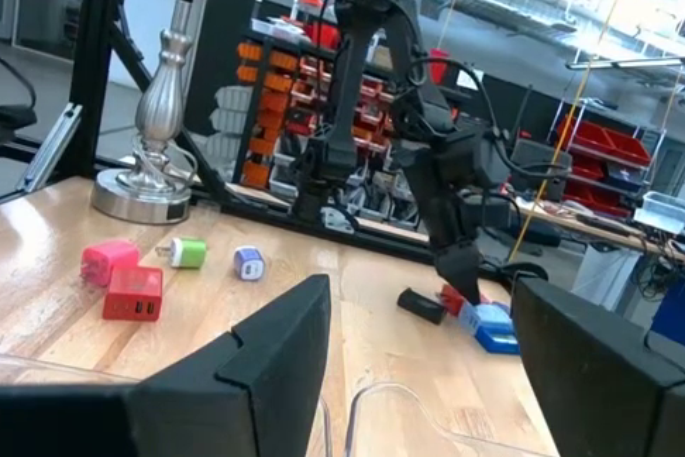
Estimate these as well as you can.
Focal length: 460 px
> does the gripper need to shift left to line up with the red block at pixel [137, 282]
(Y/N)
Y
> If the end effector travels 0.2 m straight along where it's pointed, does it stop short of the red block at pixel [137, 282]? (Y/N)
Y
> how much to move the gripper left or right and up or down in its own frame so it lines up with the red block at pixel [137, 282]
left: 0.220 m and down: 0.141 m
